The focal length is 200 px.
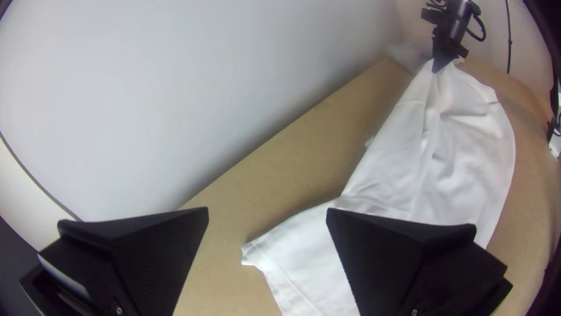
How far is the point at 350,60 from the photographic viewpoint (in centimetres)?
72.5

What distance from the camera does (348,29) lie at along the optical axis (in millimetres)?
648

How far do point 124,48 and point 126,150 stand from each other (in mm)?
321

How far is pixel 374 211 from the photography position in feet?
0.898

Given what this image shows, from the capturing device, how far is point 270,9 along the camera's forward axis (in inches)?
19.89

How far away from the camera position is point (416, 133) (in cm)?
27.7

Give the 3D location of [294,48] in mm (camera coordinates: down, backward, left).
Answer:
(-385, -607, -97)

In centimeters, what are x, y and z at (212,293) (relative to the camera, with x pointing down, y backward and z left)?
(23.6, -29.8, 9.7)

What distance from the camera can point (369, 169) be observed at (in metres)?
0.304

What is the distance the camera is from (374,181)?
0.293m

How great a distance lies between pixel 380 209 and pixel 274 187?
0.209 metres

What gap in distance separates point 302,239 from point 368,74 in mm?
524

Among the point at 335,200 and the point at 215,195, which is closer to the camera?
the point at 335,200

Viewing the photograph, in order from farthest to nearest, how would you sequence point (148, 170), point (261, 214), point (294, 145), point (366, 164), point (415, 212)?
point (148, 170)
point (294, 145)
point (261, 214)
point (366, 164)
point (415, 212)

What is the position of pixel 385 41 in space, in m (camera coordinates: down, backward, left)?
(-0.613, -0.757, -0.605)

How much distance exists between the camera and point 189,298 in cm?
30.5

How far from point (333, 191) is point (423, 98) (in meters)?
0.276

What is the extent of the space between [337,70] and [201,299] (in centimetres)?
85.7

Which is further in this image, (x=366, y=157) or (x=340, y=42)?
(x=340, y=42)

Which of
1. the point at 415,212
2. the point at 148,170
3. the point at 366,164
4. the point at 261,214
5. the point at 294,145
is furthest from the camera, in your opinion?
the point at 148,170

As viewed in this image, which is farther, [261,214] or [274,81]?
[274,81]

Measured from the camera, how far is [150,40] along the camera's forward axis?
42.1cm

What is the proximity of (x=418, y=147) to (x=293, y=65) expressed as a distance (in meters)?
0.508
